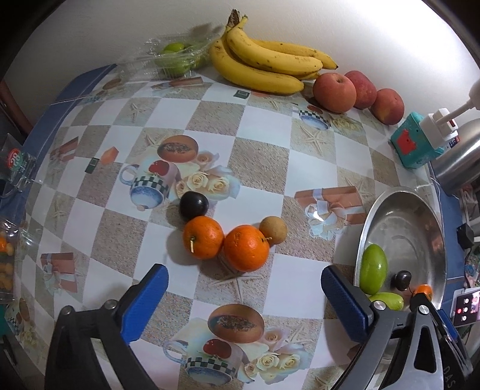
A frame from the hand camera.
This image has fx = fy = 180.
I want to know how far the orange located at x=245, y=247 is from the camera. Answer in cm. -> 13.9 centimeters
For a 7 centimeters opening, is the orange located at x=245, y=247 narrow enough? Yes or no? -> yes
